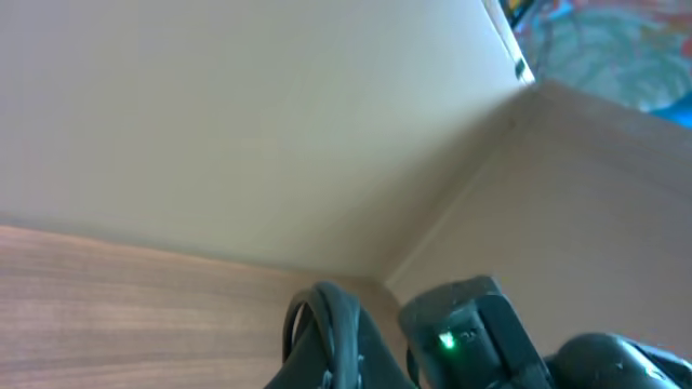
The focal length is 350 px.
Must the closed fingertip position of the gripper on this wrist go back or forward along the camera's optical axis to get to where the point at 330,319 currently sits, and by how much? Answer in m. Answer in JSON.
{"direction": "back", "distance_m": 0.018}

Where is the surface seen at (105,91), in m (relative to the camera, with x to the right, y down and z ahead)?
(-0.322, -0.139, 0.463)

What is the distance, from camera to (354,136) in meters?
0.732

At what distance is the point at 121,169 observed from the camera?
1.737 feet

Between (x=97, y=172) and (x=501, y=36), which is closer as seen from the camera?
(x=97, y=172)

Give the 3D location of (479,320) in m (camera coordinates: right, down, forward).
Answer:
(0.078, 0.073, 0.205)

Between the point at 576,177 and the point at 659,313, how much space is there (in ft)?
1.089

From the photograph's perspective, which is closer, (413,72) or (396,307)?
(413,72)

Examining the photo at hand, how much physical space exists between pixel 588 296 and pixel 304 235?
0.660 metres

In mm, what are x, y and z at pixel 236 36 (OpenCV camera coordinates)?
(-161, -232, 507)

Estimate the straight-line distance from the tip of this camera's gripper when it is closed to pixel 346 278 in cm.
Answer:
91.5

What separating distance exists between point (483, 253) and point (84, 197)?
90.1cm

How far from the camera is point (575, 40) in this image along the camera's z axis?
2.505 meters

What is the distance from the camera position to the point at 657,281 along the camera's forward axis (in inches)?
28.21

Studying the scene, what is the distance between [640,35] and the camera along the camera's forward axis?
2258mm

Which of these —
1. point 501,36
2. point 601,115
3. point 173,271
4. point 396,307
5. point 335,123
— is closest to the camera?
point 173,271

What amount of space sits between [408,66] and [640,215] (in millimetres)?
609

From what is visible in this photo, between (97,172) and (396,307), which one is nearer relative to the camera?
(97,172)

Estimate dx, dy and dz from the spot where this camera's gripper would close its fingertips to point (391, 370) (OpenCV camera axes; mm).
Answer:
(9, -4, -36)

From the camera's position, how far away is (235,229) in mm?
707

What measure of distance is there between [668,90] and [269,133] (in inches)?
101.63

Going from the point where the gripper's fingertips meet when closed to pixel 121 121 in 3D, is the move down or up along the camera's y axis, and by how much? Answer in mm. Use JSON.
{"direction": "up", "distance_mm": 139}

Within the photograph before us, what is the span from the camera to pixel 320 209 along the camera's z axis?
31.48 inches

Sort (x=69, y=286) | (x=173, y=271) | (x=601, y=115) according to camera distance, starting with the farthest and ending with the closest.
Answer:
(x=601, y=115), (x=173, y=271), (x=69, y=286)

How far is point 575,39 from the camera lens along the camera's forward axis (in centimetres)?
250.8

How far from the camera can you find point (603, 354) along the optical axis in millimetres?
210

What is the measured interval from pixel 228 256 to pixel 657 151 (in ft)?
3.187
